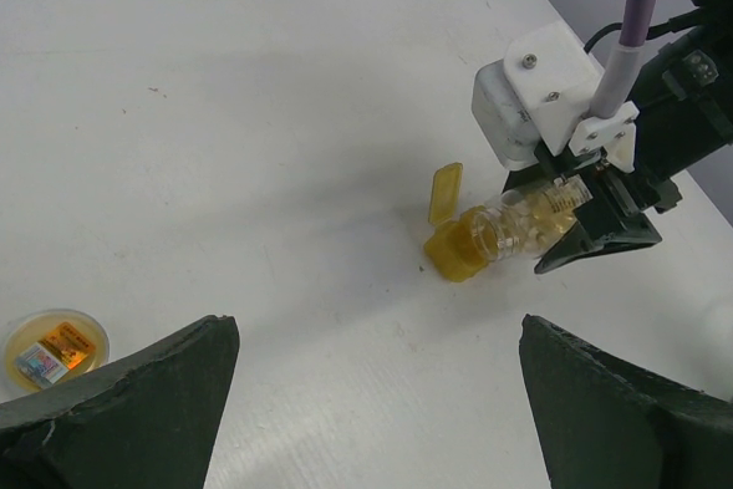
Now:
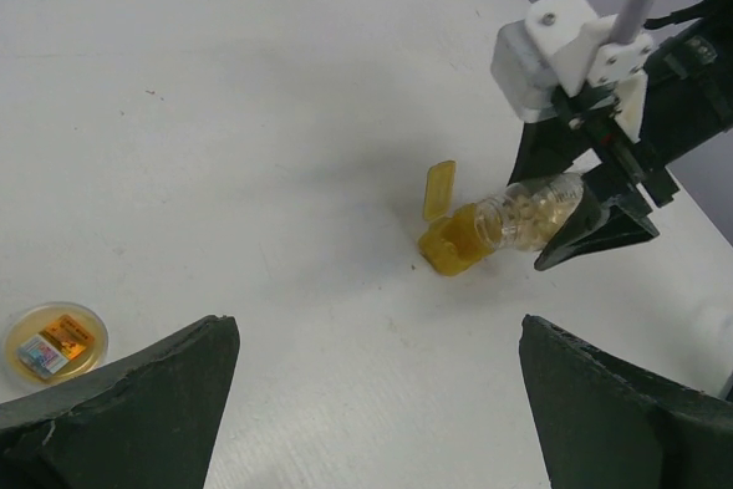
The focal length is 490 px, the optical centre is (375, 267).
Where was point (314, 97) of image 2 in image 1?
[318, 96]
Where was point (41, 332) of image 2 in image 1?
[41, 341]
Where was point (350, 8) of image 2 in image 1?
[355, 4]
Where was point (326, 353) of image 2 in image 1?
[332, 359]
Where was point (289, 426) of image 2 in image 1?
[294, 434]
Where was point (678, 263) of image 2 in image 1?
[689, 263]
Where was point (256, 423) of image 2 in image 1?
[261, 432]
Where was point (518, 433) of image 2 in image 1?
[527, 439]
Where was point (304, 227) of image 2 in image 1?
[309, 229]
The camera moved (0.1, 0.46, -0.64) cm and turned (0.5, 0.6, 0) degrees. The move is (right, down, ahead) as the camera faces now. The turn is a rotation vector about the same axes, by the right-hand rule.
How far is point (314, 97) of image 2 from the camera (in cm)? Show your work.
Same point in image 1: (318, 96)
Lens distortion: small
Without the rotation = (318, 96) rotated by (-0.5, -0.6, 0) degrees = (313, 101)
Shift in y = 101 - 97 = 4 px, too small to triangulate
Depth by eye ~ 38.6 cm
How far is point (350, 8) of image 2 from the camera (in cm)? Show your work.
Same point in image 1: (355, 4)
Lens distortion: small
Without the rotation = (355, 4) rotated by (-0.5, -0.6, 0) degrees = (350, 9)
Shift in y = 9 - 8 = 1 px, too small to triangulate
Depth by eye ~ 47.6 cm
